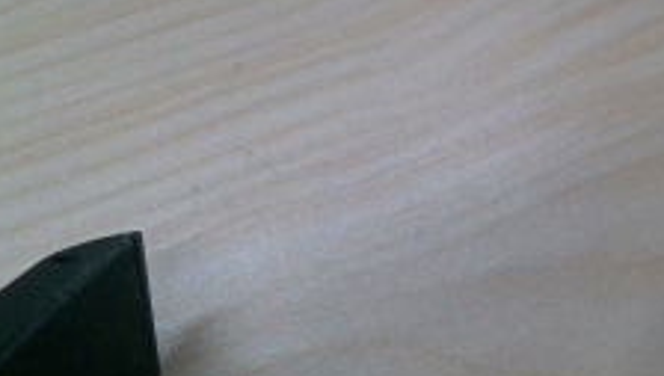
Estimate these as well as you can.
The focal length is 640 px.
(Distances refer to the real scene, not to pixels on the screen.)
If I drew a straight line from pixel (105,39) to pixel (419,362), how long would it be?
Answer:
90 mm
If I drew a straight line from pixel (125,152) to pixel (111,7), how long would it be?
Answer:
37 mm
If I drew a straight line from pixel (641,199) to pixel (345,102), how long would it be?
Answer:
56 mm
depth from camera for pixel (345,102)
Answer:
122 mm
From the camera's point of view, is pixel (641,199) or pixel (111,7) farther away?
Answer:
Pixel (111,7)
